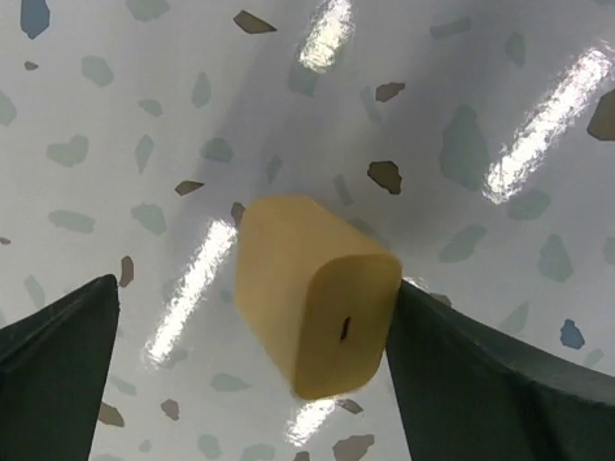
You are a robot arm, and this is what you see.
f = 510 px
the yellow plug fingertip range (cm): 3
